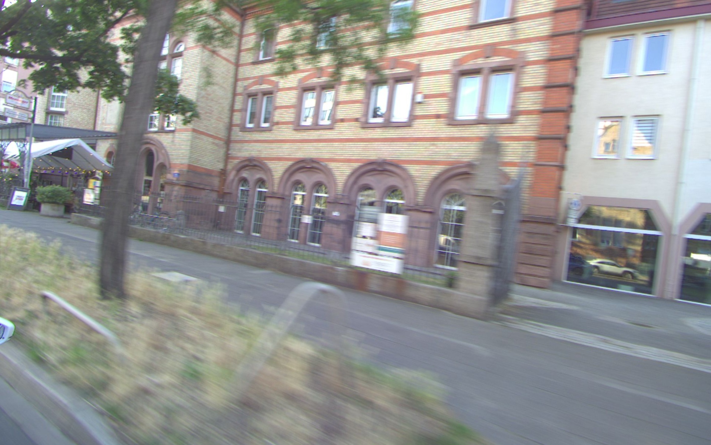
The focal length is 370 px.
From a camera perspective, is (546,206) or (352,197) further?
(352,197)

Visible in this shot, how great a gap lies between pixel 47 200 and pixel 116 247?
14.4m

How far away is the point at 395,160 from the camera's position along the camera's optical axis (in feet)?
44.1

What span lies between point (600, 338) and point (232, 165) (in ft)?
54.3

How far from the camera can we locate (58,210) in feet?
49.1

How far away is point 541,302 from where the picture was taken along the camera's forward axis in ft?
27.8

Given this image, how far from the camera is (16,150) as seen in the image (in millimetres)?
18886

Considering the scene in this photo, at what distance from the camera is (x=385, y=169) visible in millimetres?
13688

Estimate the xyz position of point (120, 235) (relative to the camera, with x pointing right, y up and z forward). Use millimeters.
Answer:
(-2707, -32, 4184)

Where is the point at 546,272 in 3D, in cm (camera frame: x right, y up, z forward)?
(547, -112, 1056)

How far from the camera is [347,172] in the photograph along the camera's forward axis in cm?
1452

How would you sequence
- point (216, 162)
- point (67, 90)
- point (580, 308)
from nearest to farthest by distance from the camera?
point (580, 308) < point (67, 90) < point (216, 162)

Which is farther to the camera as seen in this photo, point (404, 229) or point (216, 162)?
point (216, 162)

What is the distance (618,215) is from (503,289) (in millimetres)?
45018

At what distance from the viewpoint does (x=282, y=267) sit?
8.07 meters

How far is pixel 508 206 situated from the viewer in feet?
22.3

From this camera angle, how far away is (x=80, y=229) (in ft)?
40.2

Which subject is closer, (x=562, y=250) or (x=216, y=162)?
(x=562, y=250)

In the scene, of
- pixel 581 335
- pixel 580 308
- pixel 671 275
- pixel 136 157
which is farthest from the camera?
pixel 671 275

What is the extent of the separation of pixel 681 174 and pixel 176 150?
20377 millimetres

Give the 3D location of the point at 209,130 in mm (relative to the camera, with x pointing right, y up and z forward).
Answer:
(-6941, 4622, 17227)

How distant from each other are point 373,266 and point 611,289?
11916mm

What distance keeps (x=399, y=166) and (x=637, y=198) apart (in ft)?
29.5
